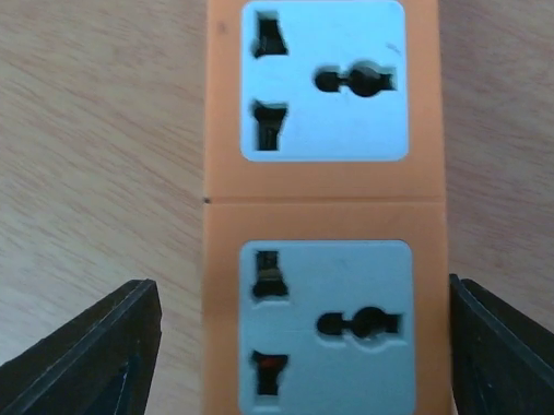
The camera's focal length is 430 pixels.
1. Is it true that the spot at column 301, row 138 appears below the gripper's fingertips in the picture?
No
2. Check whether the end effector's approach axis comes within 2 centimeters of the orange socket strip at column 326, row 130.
No
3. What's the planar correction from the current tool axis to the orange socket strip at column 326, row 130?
Right by 0.5 centimeters / up by 3.8 centimeters
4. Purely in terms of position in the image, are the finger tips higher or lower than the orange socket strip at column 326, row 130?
Lower
